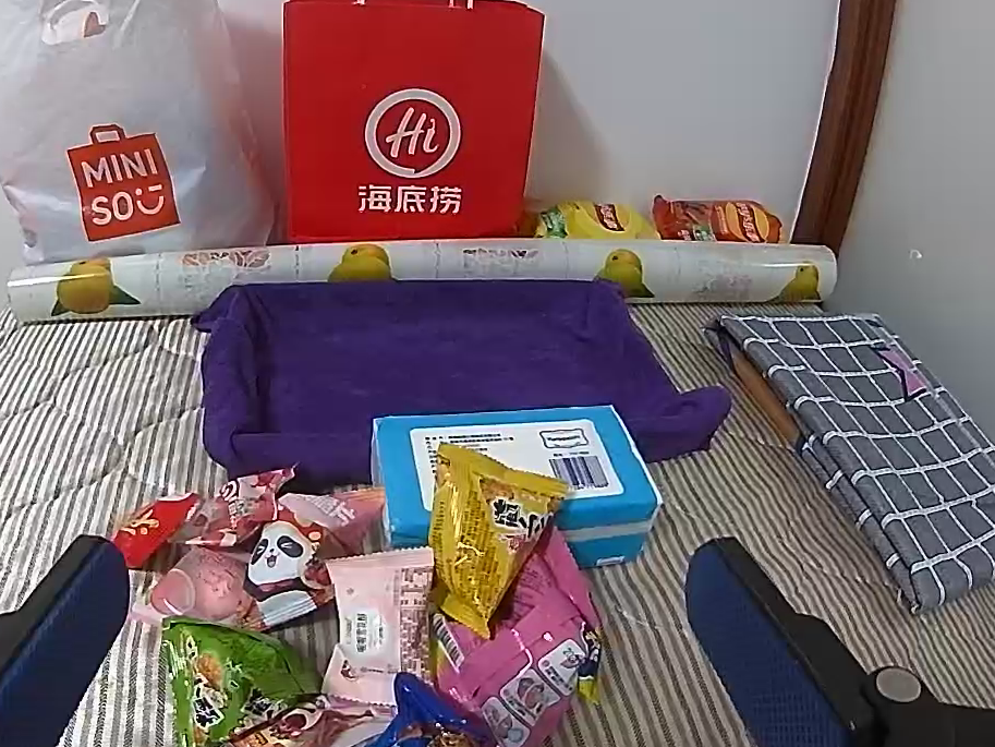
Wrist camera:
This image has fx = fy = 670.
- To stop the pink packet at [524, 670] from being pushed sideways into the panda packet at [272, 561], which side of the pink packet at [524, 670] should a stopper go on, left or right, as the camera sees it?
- left
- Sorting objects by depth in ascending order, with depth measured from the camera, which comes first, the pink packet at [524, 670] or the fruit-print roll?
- the pink packet
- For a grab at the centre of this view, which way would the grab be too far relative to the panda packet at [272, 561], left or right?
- right
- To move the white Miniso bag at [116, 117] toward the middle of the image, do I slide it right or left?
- right
